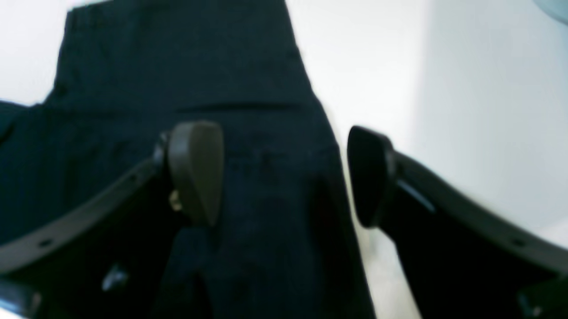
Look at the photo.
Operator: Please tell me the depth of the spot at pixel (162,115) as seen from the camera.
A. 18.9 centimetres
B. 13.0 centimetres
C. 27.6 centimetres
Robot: A. 18.9 centimetres
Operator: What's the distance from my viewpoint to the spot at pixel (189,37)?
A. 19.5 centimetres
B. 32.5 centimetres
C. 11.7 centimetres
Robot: A. 19.5 centimetres
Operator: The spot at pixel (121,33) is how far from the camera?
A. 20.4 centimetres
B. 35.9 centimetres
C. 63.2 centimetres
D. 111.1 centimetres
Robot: A. 20.4 centimetres
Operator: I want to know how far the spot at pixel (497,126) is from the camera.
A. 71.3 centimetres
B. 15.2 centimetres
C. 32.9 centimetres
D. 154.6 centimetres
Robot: B. 15.2 centimetres
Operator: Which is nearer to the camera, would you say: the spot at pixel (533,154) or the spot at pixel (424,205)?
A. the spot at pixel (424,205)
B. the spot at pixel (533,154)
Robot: A. the spot at pixel (424,205)
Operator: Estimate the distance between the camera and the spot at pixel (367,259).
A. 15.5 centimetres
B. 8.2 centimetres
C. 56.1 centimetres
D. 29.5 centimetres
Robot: A. 15.5 centimetres
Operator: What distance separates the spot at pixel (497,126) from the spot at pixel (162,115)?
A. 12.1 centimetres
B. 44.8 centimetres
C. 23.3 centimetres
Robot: C. 23.3 centimetres
